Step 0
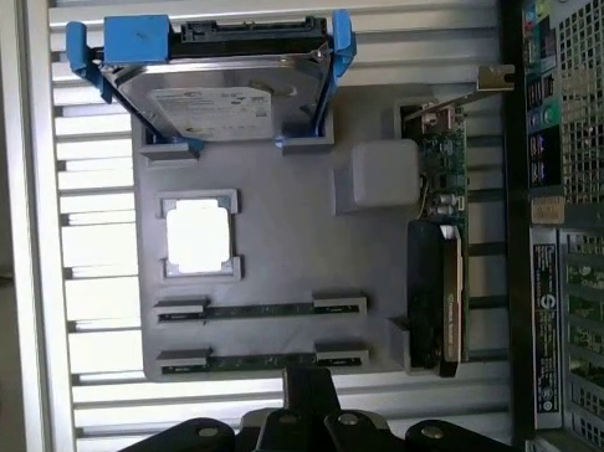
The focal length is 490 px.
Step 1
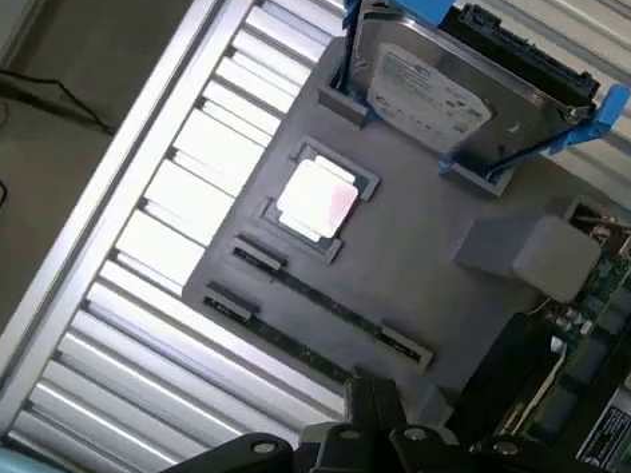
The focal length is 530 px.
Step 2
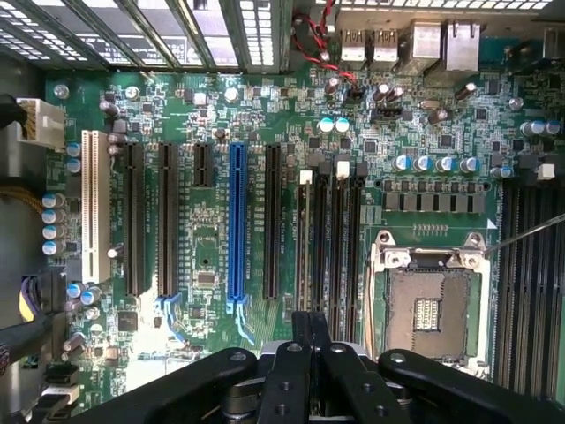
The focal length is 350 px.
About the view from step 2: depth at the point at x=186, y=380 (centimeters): 9
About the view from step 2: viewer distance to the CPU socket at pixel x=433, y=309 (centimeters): 21
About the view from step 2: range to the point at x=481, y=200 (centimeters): 20
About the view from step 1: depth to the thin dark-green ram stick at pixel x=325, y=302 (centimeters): 35
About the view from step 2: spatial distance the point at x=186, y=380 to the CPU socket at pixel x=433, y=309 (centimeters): 17
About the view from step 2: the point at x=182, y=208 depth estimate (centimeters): 21
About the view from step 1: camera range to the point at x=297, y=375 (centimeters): 36
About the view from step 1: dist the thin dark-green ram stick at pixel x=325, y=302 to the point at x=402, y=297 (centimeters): 5
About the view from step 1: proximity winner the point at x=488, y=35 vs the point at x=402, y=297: point at x=488, y=35
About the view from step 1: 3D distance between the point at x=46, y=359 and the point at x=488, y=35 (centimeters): 34
